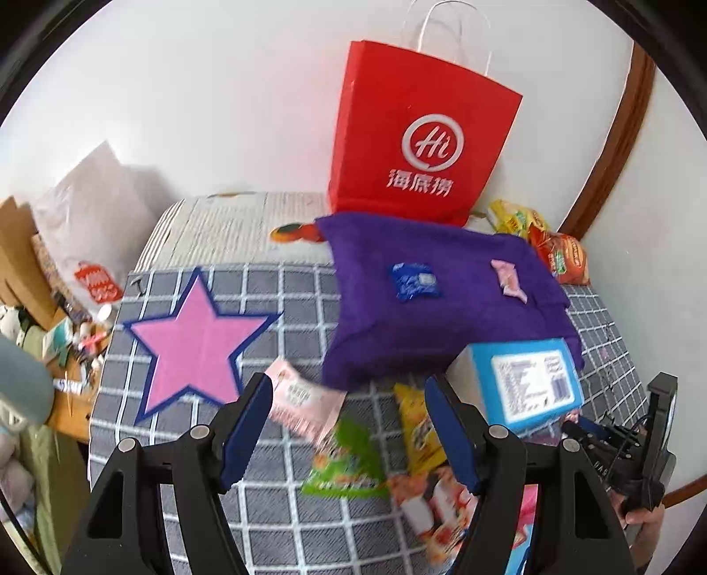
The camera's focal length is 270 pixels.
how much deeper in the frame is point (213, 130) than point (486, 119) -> 6.5 centimetres.
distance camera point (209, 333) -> 25.6 centimetres.
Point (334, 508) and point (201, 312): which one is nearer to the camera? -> Point (334, 508).
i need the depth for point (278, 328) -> 27.5 centimetres.
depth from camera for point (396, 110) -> 25.2 centimetres.
